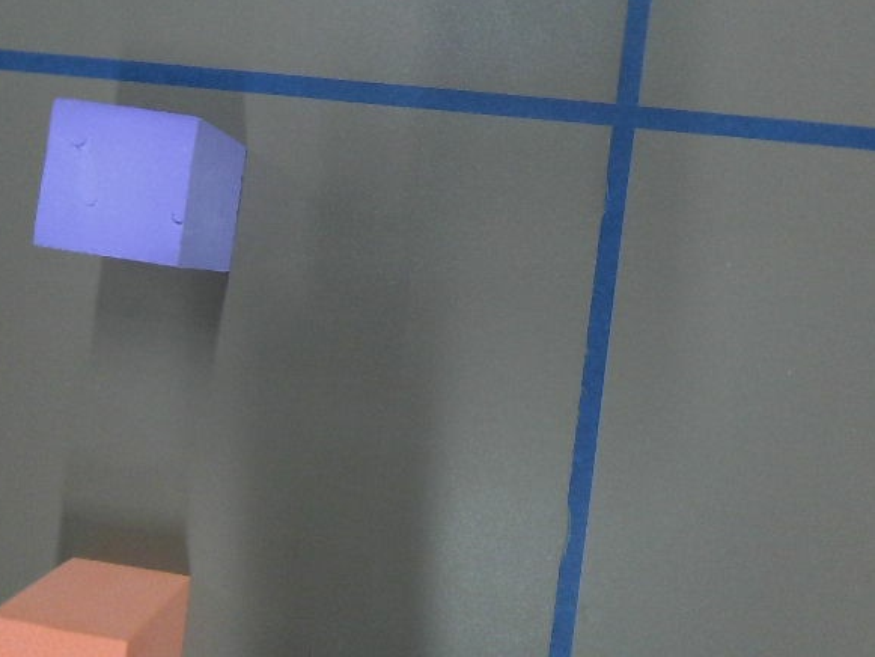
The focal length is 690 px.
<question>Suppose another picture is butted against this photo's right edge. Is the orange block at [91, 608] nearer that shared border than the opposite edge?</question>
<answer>no</answer>
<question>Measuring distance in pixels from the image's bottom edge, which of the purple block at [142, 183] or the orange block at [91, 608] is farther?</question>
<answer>the purple block</answer>
